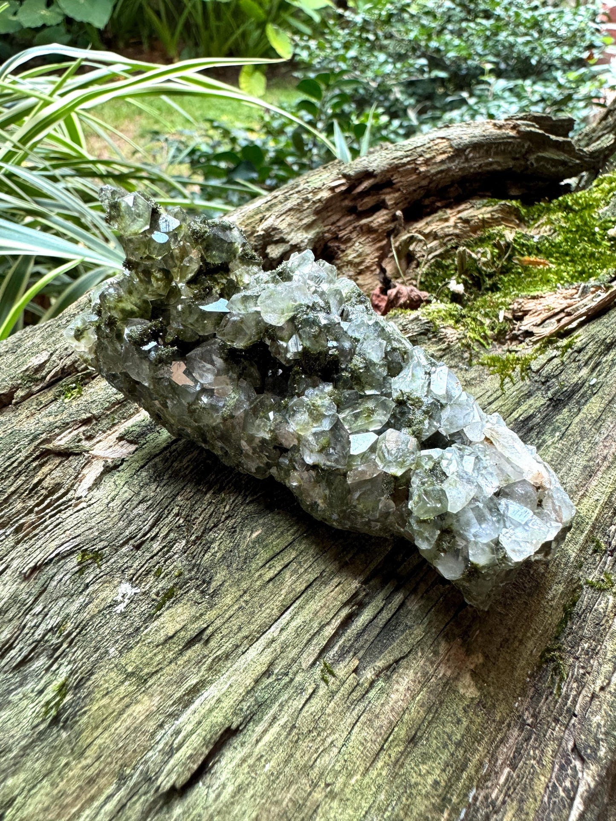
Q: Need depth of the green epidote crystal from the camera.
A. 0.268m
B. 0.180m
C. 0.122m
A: B. 0.180m
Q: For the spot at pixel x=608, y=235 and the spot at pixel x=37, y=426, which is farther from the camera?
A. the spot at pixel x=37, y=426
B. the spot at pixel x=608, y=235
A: B. the spot at pixel x=608, y=235
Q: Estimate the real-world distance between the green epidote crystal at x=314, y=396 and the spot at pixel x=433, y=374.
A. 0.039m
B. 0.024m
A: B. 0.024m
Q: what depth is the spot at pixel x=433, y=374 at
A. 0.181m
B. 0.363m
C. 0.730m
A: A. 0.181m
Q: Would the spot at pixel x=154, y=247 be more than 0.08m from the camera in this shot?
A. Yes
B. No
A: A. Yes
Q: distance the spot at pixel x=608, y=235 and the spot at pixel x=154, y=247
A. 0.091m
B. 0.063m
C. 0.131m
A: C. 0.131m
